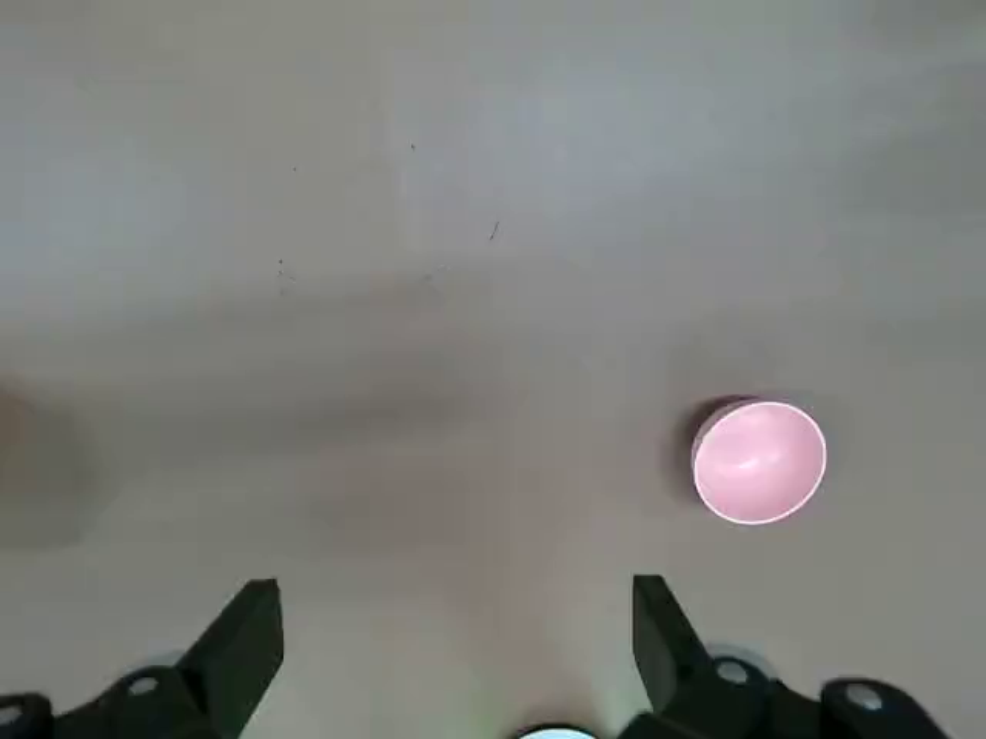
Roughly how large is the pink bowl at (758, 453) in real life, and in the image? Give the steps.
Real span ≈ 11.6 cm
Edges: (692, 462), (825, 462)
Span in the image = 825 - 692 = 133 px
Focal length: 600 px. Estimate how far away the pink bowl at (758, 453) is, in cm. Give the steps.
Distance = focal length · real span / span in the image = 600 · 11.6 / 133 = 52.3 cm
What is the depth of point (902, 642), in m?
0.620
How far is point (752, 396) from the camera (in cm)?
55.4
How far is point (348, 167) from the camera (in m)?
0.505
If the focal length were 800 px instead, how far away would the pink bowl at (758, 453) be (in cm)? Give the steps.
Distance = focal length · real span / span in the image = 800 · 11.6 / 133 = 69.8 cm
